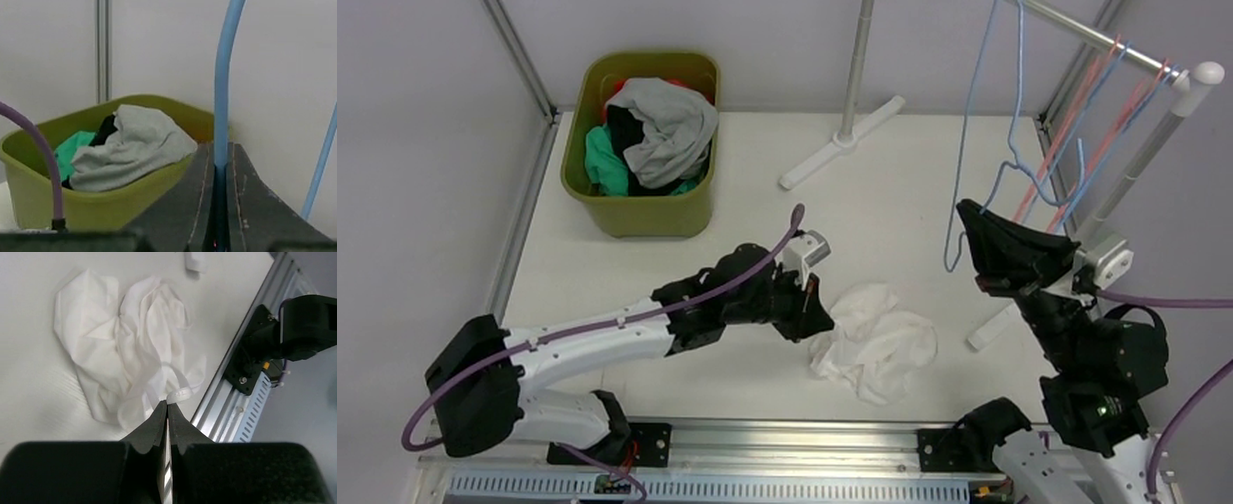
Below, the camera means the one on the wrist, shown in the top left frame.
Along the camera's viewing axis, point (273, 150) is 0.858 metres out.
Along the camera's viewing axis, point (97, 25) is 1.083 metres out.
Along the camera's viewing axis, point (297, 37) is 0.757 metres out.
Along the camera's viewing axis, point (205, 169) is 0.119 metres out.
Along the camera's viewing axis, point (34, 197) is 0.698 metres out.
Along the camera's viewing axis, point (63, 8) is 1.004 metres out.
